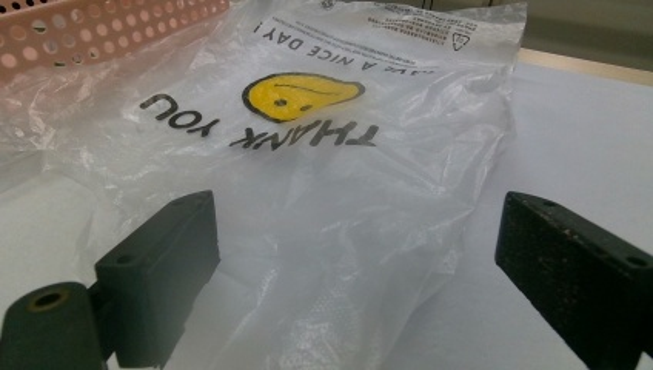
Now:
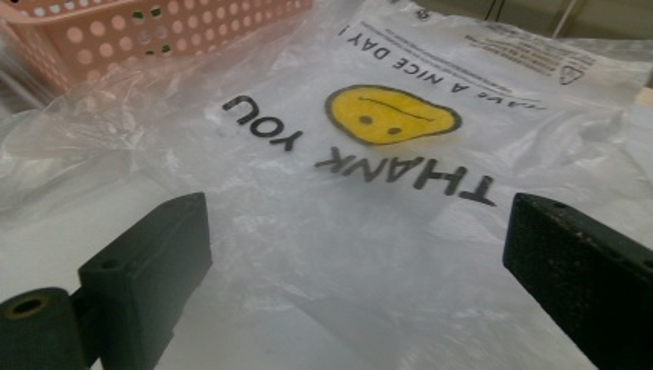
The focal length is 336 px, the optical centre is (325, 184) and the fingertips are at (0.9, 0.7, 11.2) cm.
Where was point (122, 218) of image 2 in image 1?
[32, 212]
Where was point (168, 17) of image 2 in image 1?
[74, 27]
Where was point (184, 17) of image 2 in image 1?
[91, 26]
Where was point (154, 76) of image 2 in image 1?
[63, 81]
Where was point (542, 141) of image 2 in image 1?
[433, 96]
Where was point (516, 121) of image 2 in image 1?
[415, 84]
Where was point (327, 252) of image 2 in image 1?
[235, 213]
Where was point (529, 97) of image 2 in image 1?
[428, 65]
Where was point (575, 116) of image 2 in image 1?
[465, 75]
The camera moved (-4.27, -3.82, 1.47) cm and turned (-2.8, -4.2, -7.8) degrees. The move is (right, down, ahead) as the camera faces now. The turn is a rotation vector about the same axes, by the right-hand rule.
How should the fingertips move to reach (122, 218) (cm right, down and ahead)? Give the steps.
Same point in image 1: (32, 212)
Lens distortion: small
With the camera's turn undone = (32, 212) rotated by (2.8, 4.2, 7.8) degrees = (73, 158)
Parallax in y = 158 - 218 = -60 px
Pixels from centre = 158 - 184 = -26 px
Depth = (focal length * move down - pixels from centre * move ahead) / parallax = (336 * (-3.82) - (-26) * 1.47) / (-60) = (-1283.52 - (-38.22)) / (-60) = -1245.3 / (-60) = 20.8 cm
Right of the camera: about -12.8 cm
Down from the camera: about 2.1 cm
Offset = (right, down, depth) - fingertips = (-12.8, 2.1, 20.8) - (0.9, 0.7, 11.2) = (-13.7, 1.4, 9.6) cm
Between the fingers? no
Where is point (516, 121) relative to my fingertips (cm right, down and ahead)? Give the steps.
Same point in image 1: (415, 84)
Lens distortion: small
With the camera's turn undone = (415, 84) rotated by (2.8, 4.2, 7.8) degrees = (458, 79)
Parallax in x = 458 - 516 = -58 px
Pixels from centre = 458 - 325 = 133 px
Depth = (focal length * move right - pixels from centre * move ahead) / parallax = (336 * (-4.27) - 133 * 1.47) / (-58) = (-1434.72 - 195.51) / (-58) = -1630.23 / (-58) = 28.1 cm
Right of the camera: about 16.1 cm
Down from the camera: about -5.4 cm
Offset = (right, down, depth) - fingertips = (16.1, -5.4, 28.1) - (0.9, 0.7, 11.2) = (15.2, -6.1, 16.9) cm
Between the fingers? no
